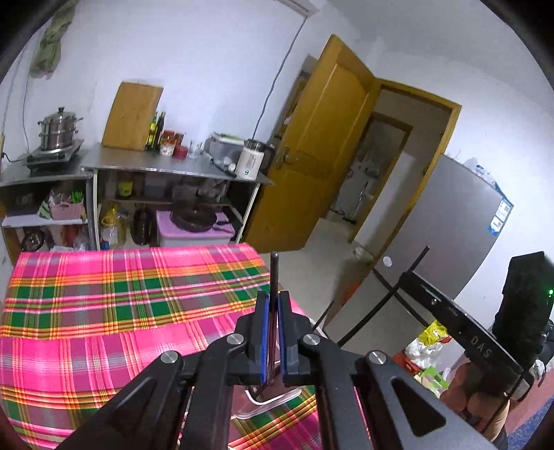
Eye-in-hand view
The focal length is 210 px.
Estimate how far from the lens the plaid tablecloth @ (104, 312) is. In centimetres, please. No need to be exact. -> Approx. 31 cm.
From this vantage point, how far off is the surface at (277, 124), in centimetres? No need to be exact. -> Approx. 163 cm.
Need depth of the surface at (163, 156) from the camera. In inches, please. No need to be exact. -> Approx. 44 in.
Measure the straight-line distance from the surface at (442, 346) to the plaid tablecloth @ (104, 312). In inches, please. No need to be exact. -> Approx. 63 in.
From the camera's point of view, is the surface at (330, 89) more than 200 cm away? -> No.
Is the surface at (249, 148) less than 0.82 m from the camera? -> No.
